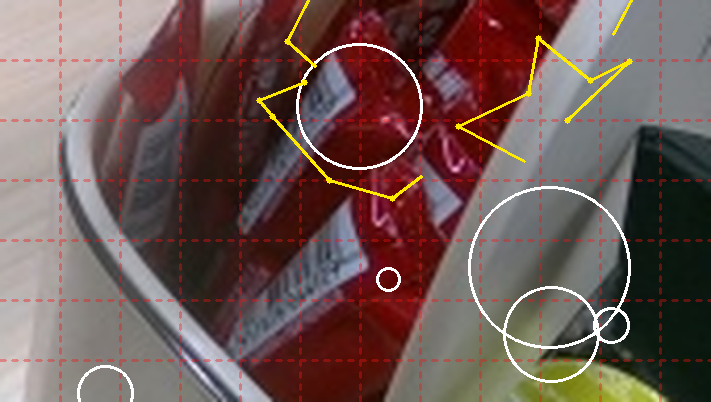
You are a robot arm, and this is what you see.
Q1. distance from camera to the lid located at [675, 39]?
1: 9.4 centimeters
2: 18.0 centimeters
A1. 1

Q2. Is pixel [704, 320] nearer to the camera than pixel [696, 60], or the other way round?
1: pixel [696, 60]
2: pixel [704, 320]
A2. 2

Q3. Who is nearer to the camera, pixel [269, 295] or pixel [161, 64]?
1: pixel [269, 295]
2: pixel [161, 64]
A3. 2

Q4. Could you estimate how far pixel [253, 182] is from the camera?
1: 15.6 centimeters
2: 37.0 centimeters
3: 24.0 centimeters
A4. 1

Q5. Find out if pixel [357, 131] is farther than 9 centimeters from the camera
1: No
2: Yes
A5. 2

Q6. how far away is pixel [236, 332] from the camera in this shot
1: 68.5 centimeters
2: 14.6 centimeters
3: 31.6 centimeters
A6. 2

